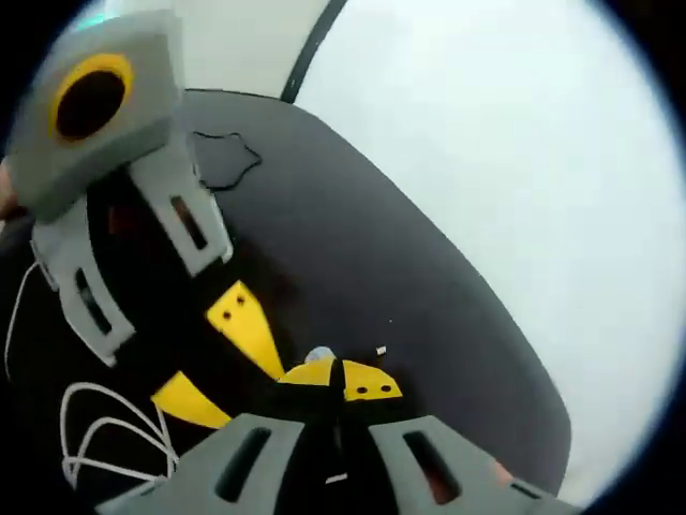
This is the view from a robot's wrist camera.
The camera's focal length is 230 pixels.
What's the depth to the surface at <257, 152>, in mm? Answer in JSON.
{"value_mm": 271}
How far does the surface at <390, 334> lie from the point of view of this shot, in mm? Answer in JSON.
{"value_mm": 162}
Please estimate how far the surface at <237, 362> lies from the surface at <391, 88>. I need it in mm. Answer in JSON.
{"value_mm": 507}
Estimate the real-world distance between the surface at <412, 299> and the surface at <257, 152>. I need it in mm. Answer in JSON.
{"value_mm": 267}
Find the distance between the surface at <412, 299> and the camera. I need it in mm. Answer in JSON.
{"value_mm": 199}
